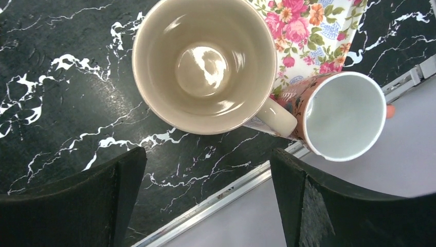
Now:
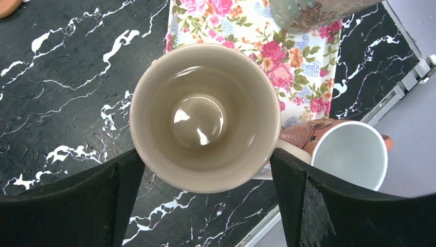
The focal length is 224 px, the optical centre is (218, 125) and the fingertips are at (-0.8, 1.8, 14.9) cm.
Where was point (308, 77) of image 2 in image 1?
[324, 38]
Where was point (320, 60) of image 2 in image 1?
[340, 23]
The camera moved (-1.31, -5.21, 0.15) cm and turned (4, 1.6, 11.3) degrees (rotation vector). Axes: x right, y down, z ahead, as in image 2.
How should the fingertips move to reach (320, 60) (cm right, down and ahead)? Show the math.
In image 1: (340, 23)
Lens distortion: small
Without the rotation = (340, 23) rotated by (-4, -1.6, -11.3) degrees = (309, 22)
Disparity in y = 22 - 60 = -38 px
Pixels from centre = 22 - 125 = -103 px
Depth = (focal length × move down - pixels from centre × move ahead) / disparity = (224 × (-5.21) - (-103) × 0.15) / (-38) = (-1167.04 - (-15.45)) / (-38) = -1151.59 / (-38) = 30.3 cm
Right of the camera = (x - centre x) × depth / focal length = (320 - 218) × 30.3 / 224 = 13.8 cm
Down from the camera = (y - centre y) × depth / focal length = (60 - 125) × 30.3 / 224 = -8.8 cm
From the fingertips = (right, down, depth) - fingertips = (13.8, -8.8, 30.3) - (-0.8, 1.8, 14.9) = (14.6, -10.6, 15.4) cm
Between the fingers? no
